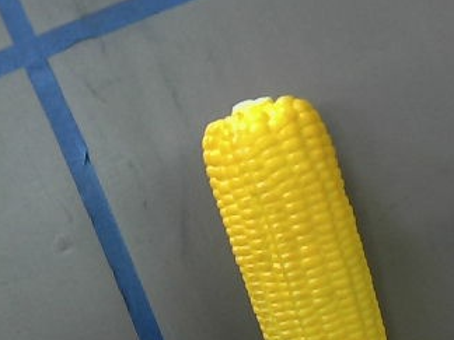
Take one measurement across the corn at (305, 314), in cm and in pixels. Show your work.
Real size: about 4.6 cm
Edge pixels: (262, 329), (373, 292)
Apparent size = sqrt((373 - 262)^2 + (329 - 292)^2) = 117 px
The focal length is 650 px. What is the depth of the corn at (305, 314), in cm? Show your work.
Depth = focal length * real size / apparent size = 650 * 4.6 / 117 = 25.6 cm
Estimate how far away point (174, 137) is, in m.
0.279
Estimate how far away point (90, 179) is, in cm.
27.9
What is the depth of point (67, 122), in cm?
27.7
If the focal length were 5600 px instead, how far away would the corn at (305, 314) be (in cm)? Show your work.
Depth = focal length * real size / apparent size = 5600 * 4.6 / 117 = 220.2 cm
